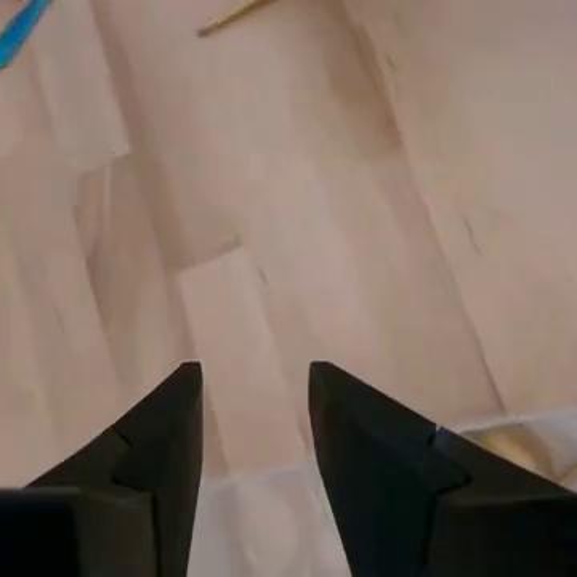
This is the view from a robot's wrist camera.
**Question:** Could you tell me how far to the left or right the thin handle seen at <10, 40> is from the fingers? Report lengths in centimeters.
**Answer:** left by 14.7 centimeters

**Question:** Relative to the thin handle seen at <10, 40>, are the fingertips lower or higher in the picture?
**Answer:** lower

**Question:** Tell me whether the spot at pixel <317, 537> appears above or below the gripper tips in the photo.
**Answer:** below

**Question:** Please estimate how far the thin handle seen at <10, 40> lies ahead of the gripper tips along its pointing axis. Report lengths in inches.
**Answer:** 11.1 inches

